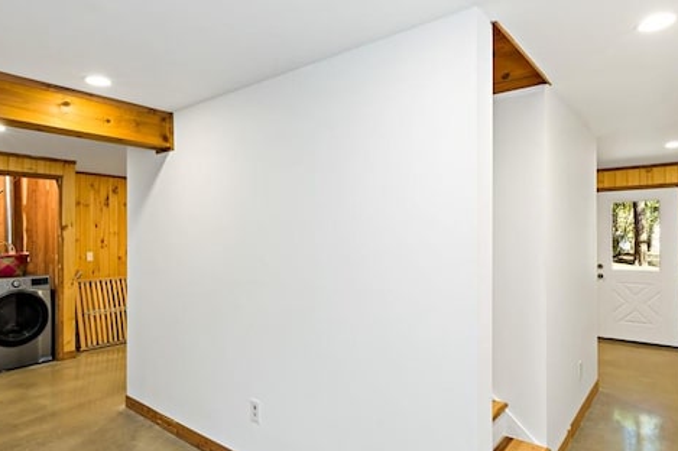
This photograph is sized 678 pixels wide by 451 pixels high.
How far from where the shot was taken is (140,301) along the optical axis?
339cm

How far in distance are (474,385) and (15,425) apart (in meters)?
3.31

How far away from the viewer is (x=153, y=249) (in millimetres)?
3287

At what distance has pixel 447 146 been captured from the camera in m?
1.84

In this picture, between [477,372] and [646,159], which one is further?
[646,159]

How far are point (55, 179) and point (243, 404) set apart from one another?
152 inches

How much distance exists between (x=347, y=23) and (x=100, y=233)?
5.19m

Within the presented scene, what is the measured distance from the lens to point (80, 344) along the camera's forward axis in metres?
5.22

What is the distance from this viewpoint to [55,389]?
3845 millimetres

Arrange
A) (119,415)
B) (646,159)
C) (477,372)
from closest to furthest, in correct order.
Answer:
1. (477,372)
2. (119,415)
3. (646,159)

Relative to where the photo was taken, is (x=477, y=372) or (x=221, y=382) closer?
(x=477, y=372)

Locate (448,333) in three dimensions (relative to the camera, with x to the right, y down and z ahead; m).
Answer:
(0.43, 0.43, 1.80)

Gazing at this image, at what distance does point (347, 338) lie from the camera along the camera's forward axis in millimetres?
2118

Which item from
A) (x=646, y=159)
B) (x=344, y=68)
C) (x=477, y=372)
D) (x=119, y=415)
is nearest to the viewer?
(x=477, y=372)

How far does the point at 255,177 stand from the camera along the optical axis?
2580 millimetres

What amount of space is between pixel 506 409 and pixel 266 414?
144cm

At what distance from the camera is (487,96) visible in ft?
6.10

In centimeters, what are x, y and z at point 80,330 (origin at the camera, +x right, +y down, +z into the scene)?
(-319, 129, 524)

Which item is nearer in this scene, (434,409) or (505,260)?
(434,409)

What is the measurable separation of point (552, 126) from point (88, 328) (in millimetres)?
5415

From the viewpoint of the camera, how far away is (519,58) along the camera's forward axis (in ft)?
7.79

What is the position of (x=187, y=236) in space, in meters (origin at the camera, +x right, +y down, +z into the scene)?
(-1.05, 0.08, 3.01)

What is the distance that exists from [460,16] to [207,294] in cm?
207
